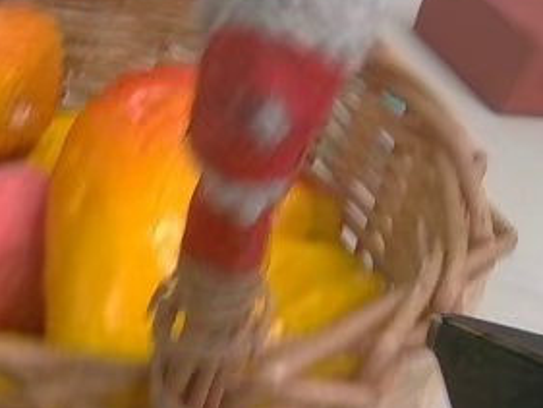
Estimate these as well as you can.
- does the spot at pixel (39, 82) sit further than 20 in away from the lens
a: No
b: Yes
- a: No
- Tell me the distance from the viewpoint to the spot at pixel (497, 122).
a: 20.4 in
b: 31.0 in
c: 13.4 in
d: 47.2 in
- a: 20.4 in
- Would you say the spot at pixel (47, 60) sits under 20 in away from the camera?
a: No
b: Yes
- b: Yes
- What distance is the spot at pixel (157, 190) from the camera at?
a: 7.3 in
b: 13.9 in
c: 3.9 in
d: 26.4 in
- a: 7.3 in
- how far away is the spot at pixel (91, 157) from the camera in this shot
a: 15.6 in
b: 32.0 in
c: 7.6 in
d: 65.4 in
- c: 7.6 in
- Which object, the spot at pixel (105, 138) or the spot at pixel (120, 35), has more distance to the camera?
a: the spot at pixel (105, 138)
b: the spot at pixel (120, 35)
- b: the spot at pixel (120, 35)
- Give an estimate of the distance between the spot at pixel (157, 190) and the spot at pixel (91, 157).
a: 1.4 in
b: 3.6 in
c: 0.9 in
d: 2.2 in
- c: 0.9 in
